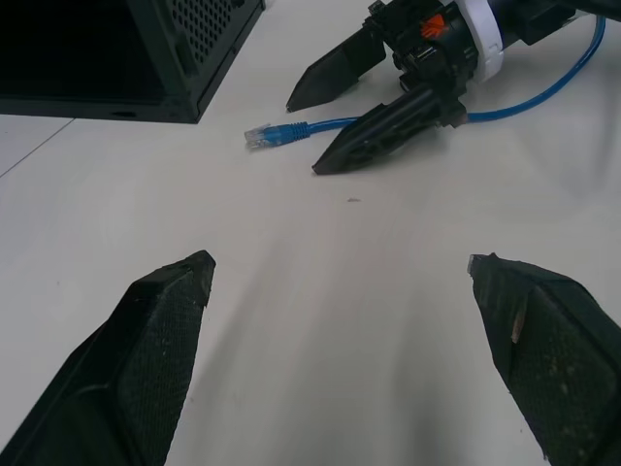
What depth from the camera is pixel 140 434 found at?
63 mm

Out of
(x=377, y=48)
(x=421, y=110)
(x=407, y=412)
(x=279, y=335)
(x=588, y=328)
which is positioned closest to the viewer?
(x=588, y=328)

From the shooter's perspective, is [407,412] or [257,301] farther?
[257,301]

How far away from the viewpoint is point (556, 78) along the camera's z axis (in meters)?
0.25

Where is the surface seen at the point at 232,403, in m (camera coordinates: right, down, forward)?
(-0.031, 0.066, 0.149)

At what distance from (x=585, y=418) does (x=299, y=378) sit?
0.357ft

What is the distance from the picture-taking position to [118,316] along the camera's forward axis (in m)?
0.07

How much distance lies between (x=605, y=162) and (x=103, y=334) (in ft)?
0.83

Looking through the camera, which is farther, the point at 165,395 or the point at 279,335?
the point at 279,335

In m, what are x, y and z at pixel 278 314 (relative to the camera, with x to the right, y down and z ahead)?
(-0.014, 0.035, 0.172)

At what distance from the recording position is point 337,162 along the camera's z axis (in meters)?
0.21

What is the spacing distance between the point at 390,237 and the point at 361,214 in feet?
0.07

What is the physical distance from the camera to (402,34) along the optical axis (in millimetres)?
208

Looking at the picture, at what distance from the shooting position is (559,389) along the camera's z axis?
0.07 m

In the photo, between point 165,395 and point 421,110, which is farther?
point 421,110

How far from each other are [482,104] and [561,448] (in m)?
0.23

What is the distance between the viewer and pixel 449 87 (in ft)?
0.64

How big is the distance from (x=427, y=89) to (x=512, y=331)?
0.488 feet

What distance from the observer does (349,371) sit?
154 millimetres

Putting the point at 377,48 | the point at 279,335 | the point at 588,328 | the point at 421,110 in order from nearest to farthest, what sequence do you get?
1. the point at 588,328
2. the point at 279,335
3. the point at 421,110
4. the point at 377,48

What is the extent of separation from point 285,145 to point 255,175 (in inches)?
1.21

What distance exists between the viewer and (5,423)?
150mm

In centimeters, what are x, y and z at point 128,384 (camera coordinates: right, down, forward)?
(-2.9, 2.4, 6.0)
